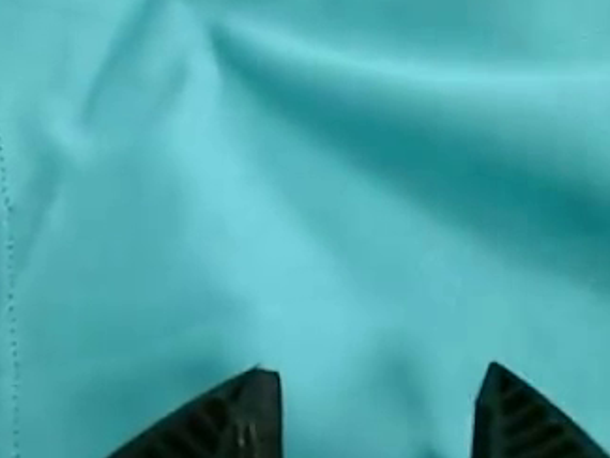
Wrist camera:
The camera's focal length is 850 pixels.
What's the range from the camera to the spot at pixel (261,94) in inches? Tell me briefly.
Answer:
7.0 inches, roughly.
Distance of the spot at pixel (396,432) from the lens in inches? Answer in a sentence.
Answer:
I'd say 5.9 inches.
How far are the spot at pixel (19,192) and the spot at pixel (261,94) from each other in inches? Tell me briefly.
Answer:
Around 2.2 inches, point to point.
